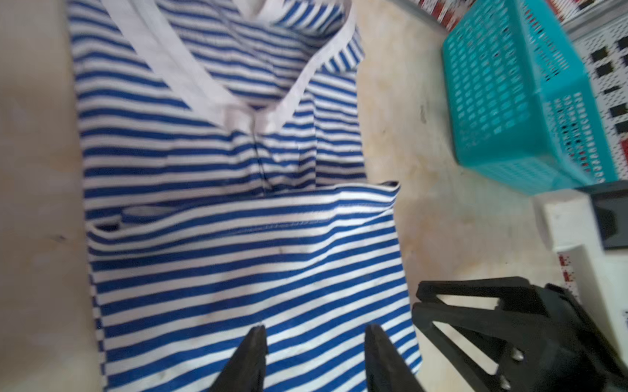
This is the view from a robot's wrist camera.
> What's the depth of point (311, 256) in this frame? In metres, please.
0.165
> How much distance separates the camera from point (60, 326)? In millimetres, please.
107
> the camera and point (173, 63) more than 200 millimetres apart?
no
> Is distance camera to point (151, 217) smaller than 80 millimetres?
no
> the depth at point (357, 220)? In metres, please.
0.188
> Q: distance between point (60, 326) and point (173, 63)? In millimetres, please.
143
